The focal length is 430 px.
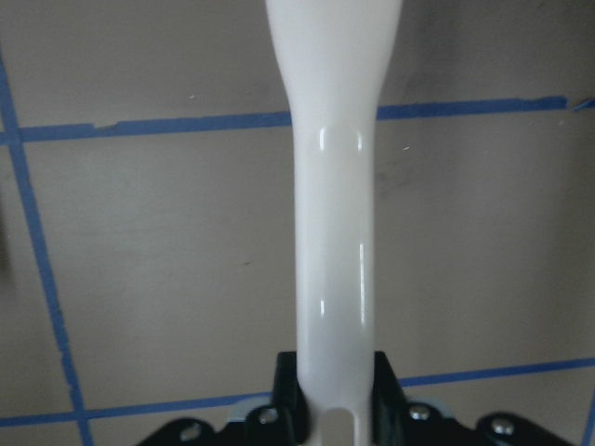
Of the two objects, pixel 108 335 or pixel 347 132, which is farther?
pixel 108 335

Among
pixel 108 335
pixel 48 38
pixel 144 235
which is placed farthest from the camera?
pixel 108 335

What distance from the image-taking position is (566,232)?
363 millimetres

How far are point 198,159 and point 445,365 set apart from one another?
0.286 m

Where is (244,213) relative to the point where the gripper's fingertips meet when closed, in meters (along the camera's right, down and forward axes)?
(-0.055, -0.065, 0.169)

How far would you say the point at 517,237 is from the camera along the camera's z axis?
1.180ft

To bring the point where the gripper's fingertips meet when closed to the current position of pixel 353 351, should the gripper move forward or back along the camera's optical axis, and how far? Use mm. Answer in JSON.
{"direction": "back", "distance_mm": 37}

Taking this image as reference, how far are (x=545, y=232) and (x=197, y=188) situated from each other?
287mm

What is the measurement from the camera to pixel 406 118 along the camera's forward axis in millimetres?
318

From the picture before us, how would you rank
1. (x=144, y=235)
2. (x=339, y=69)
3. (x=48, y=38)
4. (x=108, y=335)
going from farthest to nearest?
1. (x=108, y=335)
2. (x=144, y=235)
3. (x=48, y=38)
4. (x=339, y=69)

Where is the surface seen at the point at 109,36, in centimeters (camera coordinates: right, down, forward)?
(-12.7, -12.0, 28.0)

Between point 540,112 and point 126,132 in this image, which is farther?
point 540,112

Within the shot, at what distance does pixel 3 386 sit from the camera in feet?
1.173

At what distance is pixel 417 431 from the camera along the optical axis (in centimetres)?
10.5

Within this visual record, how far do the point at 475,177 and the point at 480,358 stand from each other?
17.3cm

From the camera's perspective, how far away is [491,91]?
318mm

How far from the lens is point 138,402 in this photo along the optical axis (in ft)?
1.231

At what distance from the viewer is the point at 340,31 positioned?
11.1 centimetres

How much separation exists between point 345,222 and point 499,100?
25.9 centimetres

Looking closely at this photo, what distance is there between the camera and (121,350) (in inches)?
14.05

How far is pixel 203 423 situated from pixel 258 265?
235 mm

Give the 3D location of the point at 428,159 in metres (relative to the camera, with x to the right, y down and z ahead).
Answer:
(0.096, -0.047, 0.330)

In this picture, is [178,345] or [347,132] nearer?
[347,132]

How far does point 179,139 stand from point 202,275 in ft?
0.354

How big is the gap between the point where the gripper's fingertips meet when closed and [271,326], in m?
0.210

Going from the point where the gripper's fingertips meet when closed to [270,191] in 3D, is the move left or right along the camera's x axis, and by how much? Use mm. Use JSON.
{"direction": "left", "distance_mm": 36}

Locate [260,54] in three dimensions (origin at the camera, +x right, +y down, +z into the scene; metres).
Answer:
(-0.029, -0.113, 0.294)
